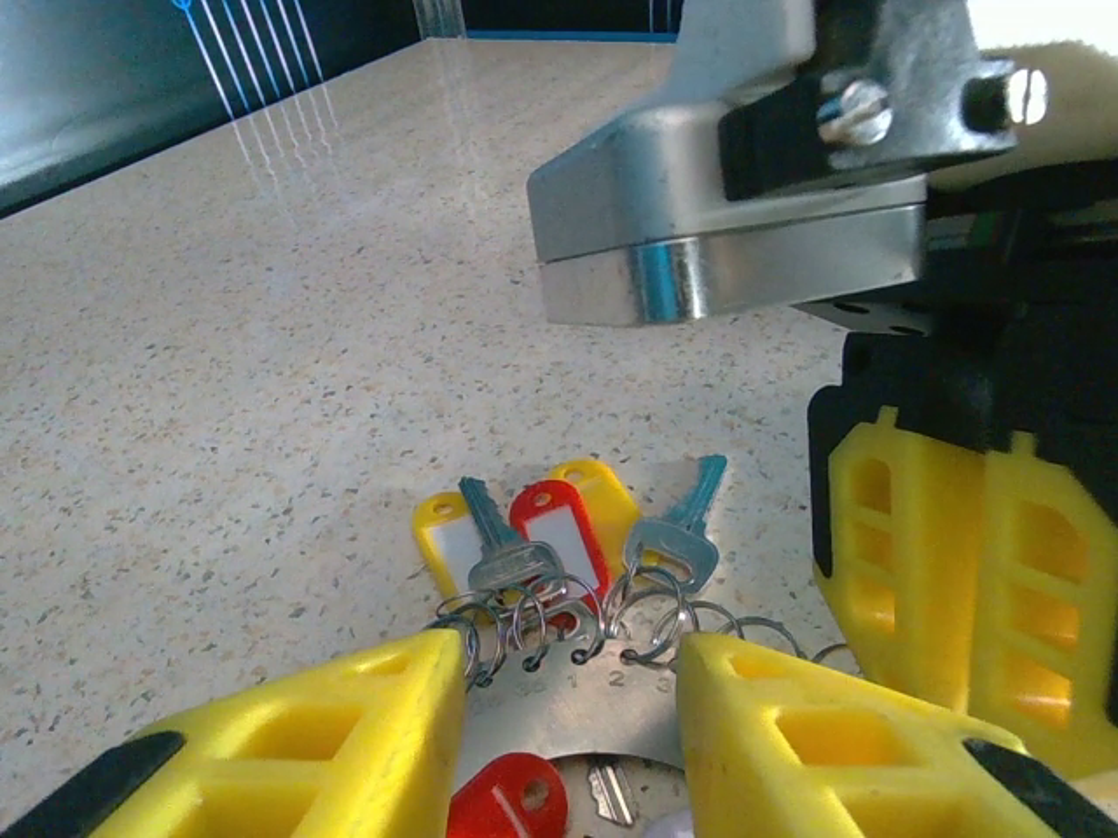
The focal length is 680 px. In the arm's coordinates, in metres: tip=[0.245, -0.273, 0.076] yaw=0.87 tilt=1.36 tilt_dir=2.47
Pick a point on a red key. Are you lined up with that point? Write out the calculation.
Red key: pixel (507, 805)
Going straight down, the gripper lands: below the picture
Error right in the picture ≈ -0.019 m
Error up in the picture ≈ 0.004 m
Picture right, in the arm's axes = (cos(yaw), sin(yaw)) = (cos(0.87), sin(0.87)) = (0.645, 0.764)
Picture up, in the arm's axes = (-sin(yaw), cos(yaw)) = (-0.764, 0.645)
Move = error right × picture right + error up × picture up = -0.019 × (0.645, 0.764) + 0.004 × (-0.764, 0.645) = (-0.015, -0.012) m
New position = tip + move = (0.245, -0.273) + (-0.015, -0.012) = (0.230, -0.285) m
Distance to move = √((-0.015)² + (-0.012)²) = 0.019 m
Lined up (within 0.02 m)? 0.019 < 0.02, so yes
